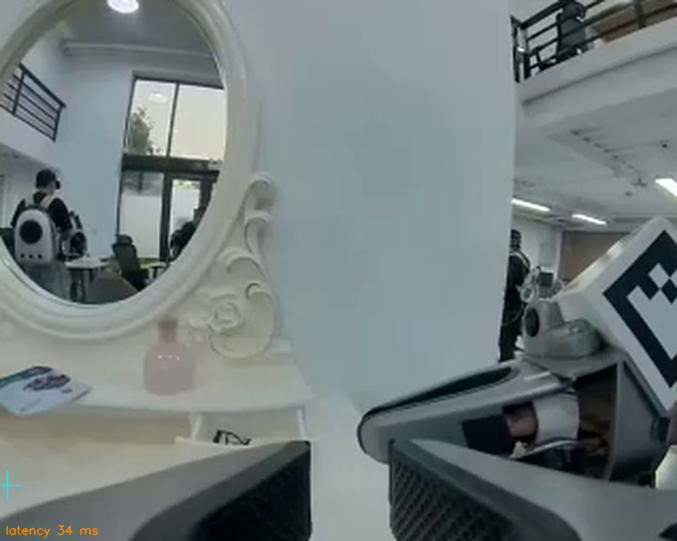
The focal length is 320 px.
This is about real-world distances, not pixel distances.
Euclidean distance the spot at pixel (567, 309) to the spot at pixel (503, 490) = 0.11 m
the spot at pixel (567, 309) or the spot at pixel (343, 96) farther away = the spot at pixel (343, 96)
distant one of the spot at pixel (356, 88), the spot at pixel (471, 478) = the spot at pixel (356, 88)
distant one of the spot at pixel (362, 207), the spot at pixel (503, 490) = the spot at pixel (362, 207)
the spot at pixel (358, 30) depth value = 0.56 m
